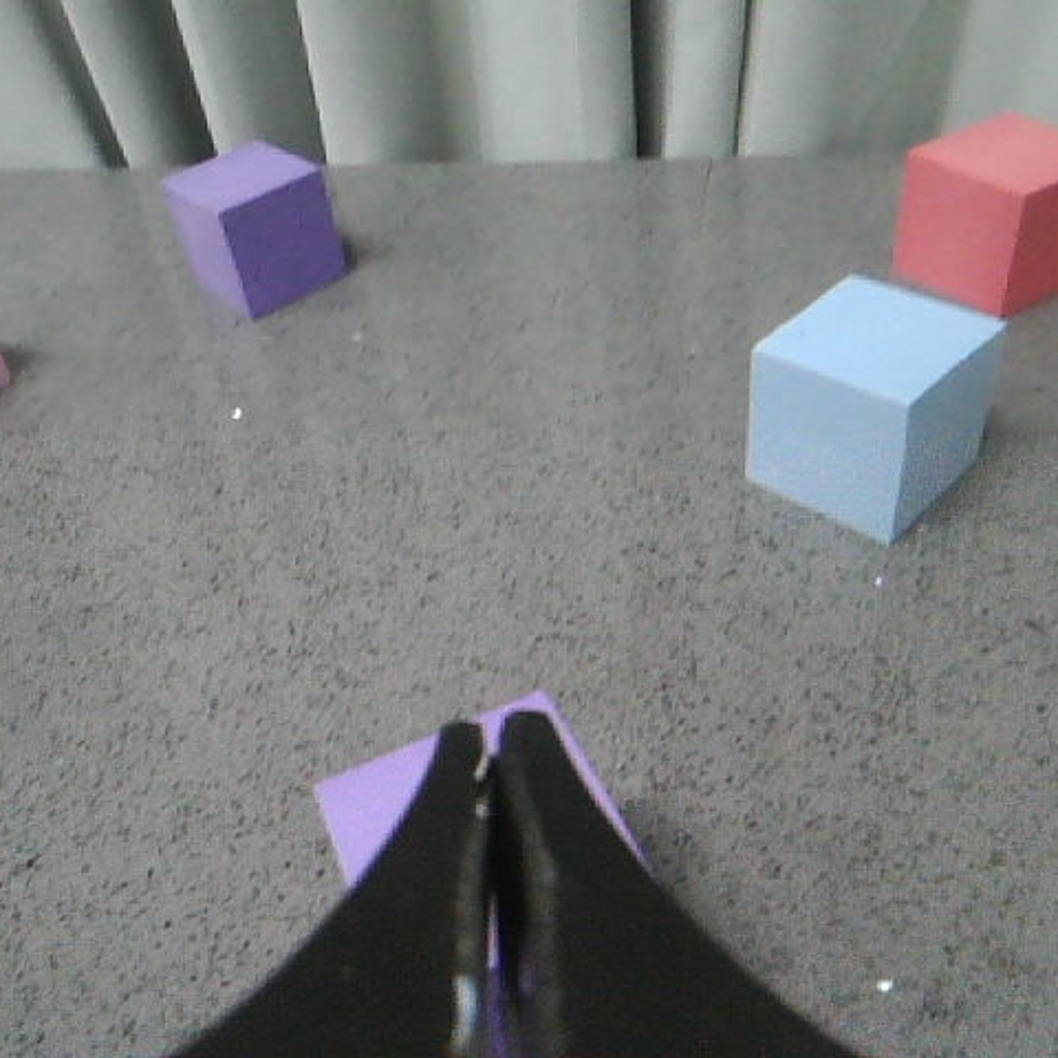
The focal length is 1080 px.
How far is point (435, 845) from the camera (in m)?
0.086
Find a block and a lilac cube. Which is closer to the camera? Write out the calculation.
Block: pixel (1008, 197), depth ~ 44.0 cm
Lilac cube: pixel (252, 214), depth ~ 51.8 cm
Compare the depths: 44.0 < 51.8
Answer: block
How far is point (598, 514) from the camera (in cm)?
40.6
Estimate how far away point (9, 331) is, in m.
0.566
